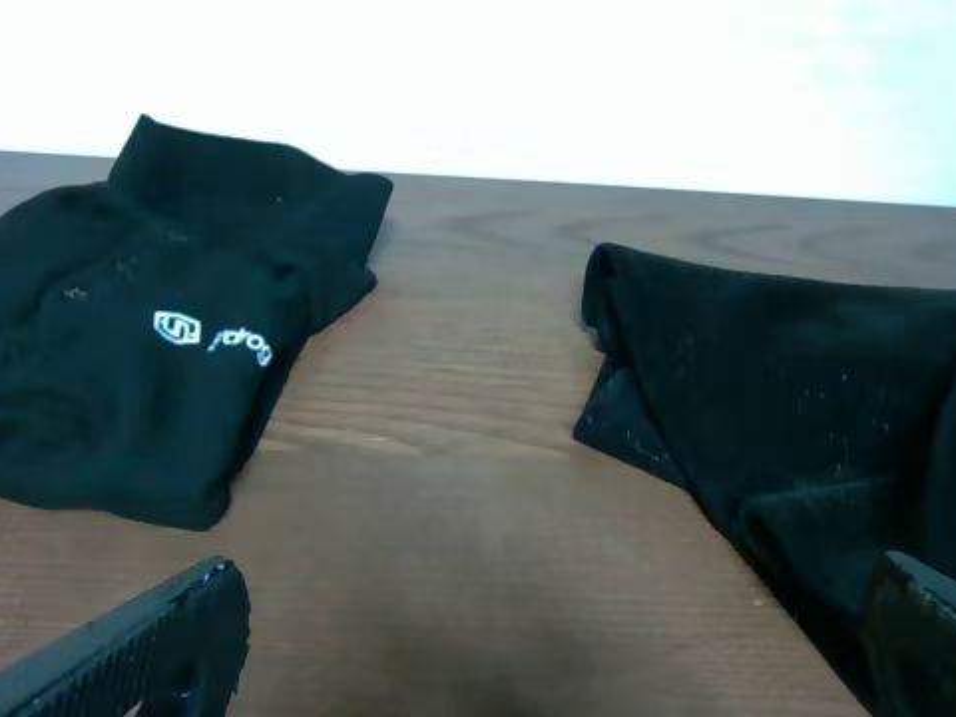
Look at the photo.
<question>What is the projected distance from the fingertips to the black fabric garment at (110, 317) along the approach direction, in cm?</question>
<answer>The black fabric garment at (110, 317): 22.9 cm.</answer>
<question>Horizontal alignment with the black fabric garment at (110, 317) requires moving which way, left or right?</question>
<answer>I'd say left.</answer>
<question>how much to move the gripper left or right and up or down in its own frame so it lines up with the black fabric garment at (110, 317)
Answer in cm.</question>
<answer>Shift 21.9 cm left and 5.1 cm down.</answer>
